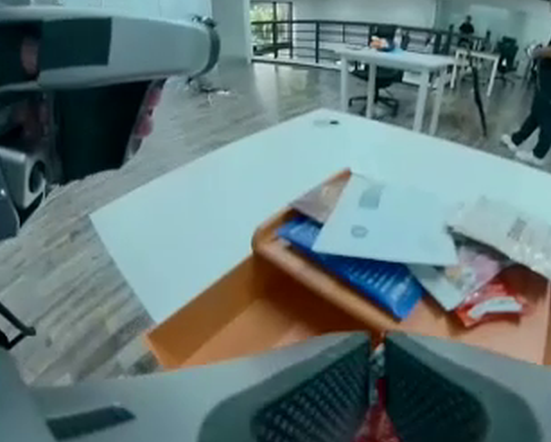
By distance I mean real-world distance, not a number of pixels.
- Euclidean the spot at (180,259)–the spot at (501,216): 33.8 cm
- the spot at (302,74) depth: 439.5 cm
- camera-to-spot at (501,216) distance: 17.0 cm
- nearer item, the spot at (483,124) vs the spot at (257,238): the spot at (257,238)
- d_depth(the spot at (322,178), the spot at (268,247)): 20.0 cm
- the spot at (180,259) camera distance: 33.3 cm
